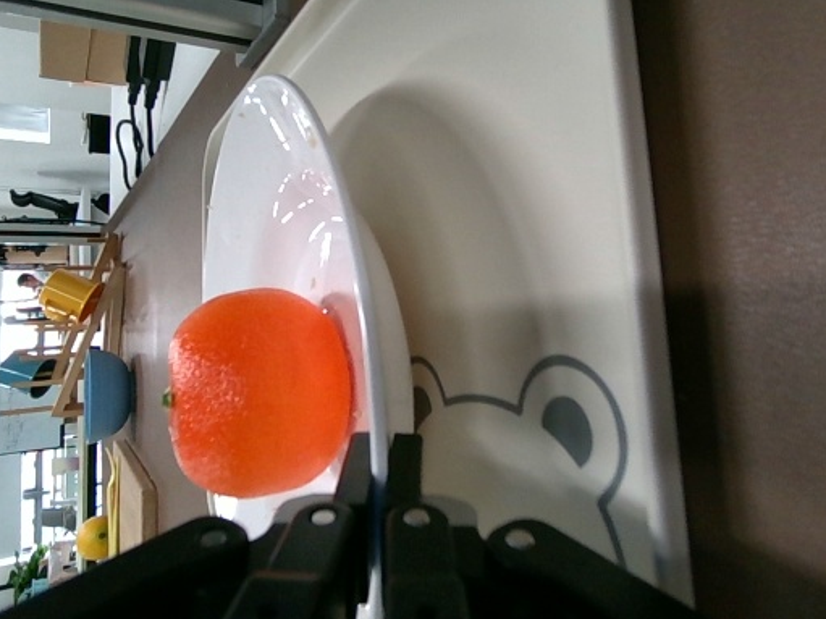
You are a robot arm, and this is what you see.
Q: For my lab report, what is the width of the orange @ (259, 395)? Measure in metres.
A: 0.057 m
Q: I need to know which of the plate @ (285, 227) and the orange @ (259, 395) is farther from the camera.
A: The plate
